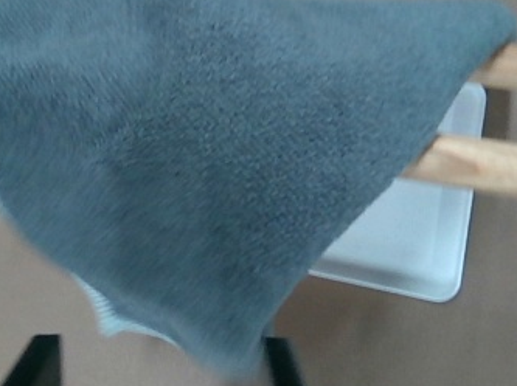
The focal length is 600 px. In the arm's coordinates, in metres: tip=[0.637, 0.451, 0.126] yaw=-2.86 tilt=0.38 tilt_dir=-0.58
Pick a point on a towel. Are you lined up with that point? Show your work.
Towel: at (194, 132)
Where the gripper would land: (178, 356)
Gap right in the image ≈ 0.014 m
Gap up in the image ≈ 0.062 m
Image right, in the arm's axes = (cos(yaw), sin(yaw)) = (cos(-2.86), sin(-2.86)) = (-0.961, -0.278)
Image up, in the arm's axes = (-sin(yaw), cos(yaw)) = (0.278, -0.961)
Move = gap right × image right + gap up × image up = 0.014 × (-0.961, -0.278) + 0.062 × (0.278, -0.961) = (0.004, -0.063) m
New position = tip + move = (0.637, 0.451) + (0.004, -0.063) = (0.641, 0.388) m
Length of the move = √(0.004² + (-0.063)²) = 0.063 m
Lined up (within 0.02 m)? 0.063 ≥ 0.02, so no
